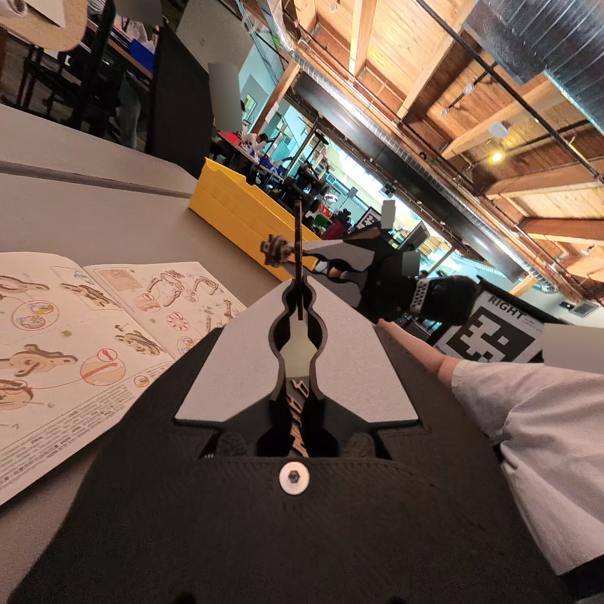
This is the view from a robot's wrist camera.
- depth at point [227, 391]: 7.2 cm.
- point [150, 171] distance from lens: 54.5 cm.
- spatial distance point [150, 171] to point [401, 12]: 505.2 cm.
